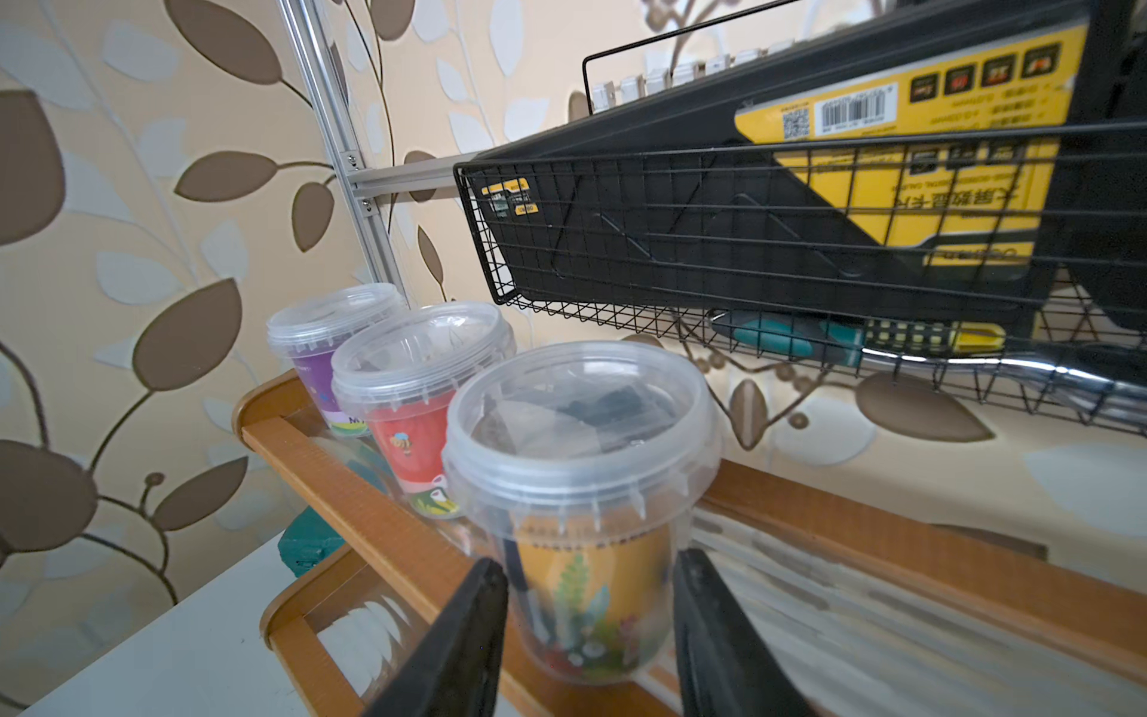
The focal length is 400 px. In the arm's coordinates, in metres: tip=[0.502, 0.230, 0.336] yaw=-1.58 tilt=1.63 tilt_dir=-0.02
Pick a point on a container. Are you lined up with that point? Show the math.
Container: pixel (392, 392)
Spot straight below the gripper: (601, 665)
Gap right in the picture ≈ -0.063 m
Gap up in the picture ≈ 0.053 m
Picture right, in the arm's axes = (cos(yaw), sin(yaw)) = (cos(-1.58), sin(-1.58)) = (-0.009, -1.000)
Picture up, in the arm's axes = (-sin(yaw), cos(yaw)) = (1.000, -0.009)
Move = gap right · picture right + gap up · picture up = -0.063 · (-0.009, -1.000) + 0.053 · (1.000, -0.009) = (0.054, 0.063) m
Target = tip + move = (0.502, 0.230) + (0.054, 0.063) = (0.556, 0.293) m
Length of the move = √(0.054² + 0.063²) = 0.083 m
Lined up (within 0.02 m)? 0.083 ≥ 0.02, so no
